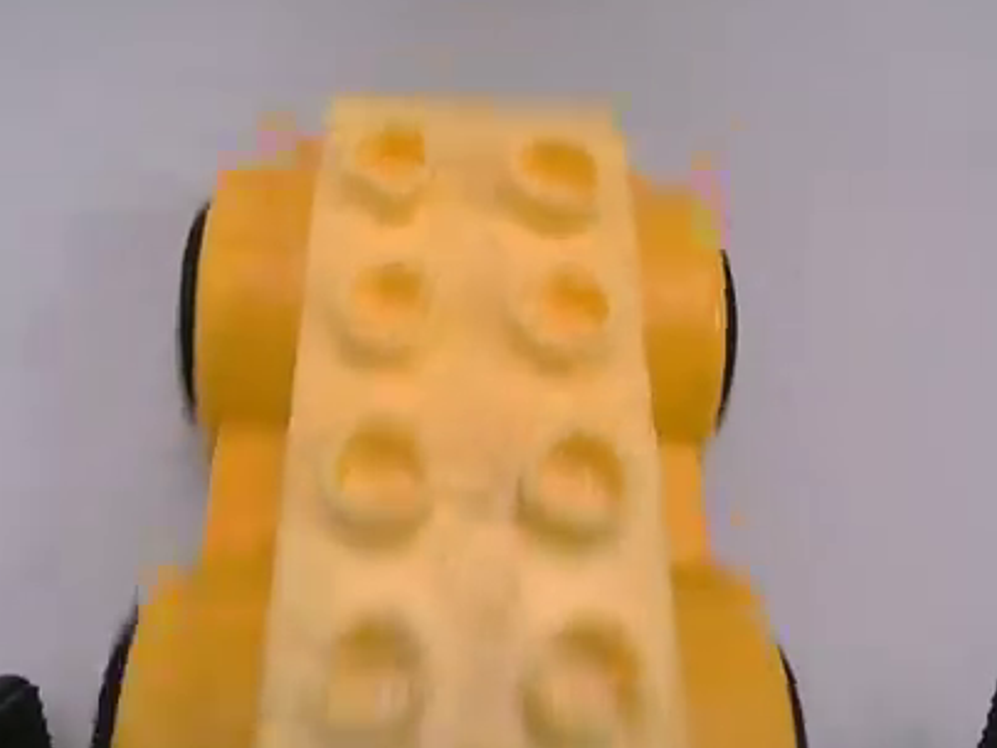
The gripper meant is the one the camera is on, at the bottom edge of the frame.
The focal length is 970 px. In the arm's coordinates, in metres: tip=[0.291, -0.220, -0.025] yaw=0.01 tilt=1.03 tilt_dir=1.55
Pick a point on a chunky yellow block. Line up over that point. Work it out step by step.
Chunky yellow block: pixel (457, 657)
Going straight down, the gripper lands at: (519, 726)
Offset right in the image ~ -0.006 m
Offset up in the image ~ 0.000 m
Image right, in the arm's axes = (cos(yaw), sin(yaw)) = (cos(0.01), sin(0.01)) = (1.000, 0.010)
Image up, in the arm's axes = (-sin(yaw), cos(yaw)) = (-0.010, 1.000)
Move = offset right * image right + offset up * image up = -0.006 * (1.000, 0.010) + 0.000 * (-0.010, 1.000) = (-0.006, 0.000) m
Goal = tip + move = (0.291, -0.220) + (-0.006, 0.000) = (0.285, -0.220) m
Distance to move = sqrt((-0.006)**2 + 0.000**2) = 0.006 m
Lined up before moving (within 0.02 m)? 0.006 < 0.02, so yes
